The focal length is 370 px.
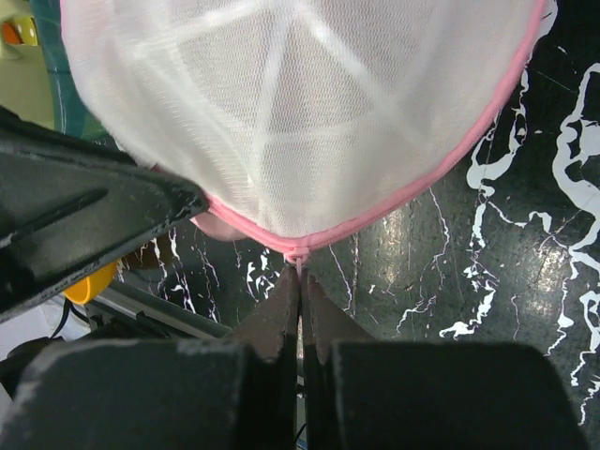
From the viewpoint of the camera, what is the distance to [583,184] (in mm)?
176

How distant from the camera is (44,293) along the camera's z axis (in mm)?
128

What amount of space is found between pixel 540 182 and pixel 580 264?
4.8 cm

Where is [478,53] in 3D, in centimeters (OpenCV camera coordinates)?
(5.8, -5.8, 12.1)

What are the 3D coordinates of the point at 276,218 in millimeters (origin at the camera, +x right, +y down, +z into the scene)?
(-10, -4, 140)

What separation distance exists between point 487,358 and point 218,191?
0.12m

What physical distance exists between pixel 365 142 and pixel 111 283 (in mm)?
484

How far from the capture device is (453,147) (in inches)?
5.04

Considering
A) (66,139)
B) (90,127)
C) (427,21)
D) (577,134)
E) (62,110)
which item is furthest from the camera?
(90,127)

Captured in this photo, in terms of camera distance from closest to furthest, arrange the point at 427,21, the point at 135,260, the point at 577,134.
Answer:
the point at 427,21, the point at 577,134, the point at 135,260

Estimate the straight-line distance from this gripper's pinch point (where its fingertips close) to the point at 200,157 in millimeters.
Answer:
60

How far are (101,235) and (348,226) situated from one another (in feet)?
0.30

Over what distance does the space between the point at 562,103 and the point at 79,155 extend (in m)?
0.21

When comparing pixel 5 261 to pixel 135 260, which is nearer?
pixel 5 261

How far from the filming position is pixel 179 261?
389 mm

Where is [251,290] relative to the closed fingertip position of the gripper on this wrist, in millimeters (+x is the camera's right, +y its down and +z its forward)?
(-46, 37, 189)

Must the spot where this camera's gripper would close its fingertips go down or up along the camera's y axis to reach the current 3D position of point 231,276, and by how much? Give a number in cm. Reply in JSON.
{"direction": "down", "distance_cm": 2.5}

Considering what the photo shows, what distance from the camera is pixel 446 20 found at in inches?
4.52

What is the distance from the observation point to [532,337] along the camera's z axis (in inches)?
8.34

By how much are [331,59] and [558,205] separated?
0.14m

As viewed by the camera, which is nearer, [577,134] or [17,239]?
[17,239]

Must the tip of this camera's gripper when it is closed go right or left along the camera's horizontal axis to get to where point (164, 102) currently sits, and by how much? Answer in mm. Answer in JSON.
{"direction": "left", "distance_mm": 46}

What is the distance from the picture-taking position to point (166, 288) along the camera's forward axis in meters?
0.42

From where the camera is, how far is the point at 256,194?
137 mm

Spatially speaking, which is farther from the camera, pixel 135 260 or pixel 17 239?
pixel 135 260

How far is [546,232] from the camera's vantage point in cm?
19.1

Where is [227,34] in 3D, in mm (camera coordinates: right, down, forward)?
(-24, -62, 116)
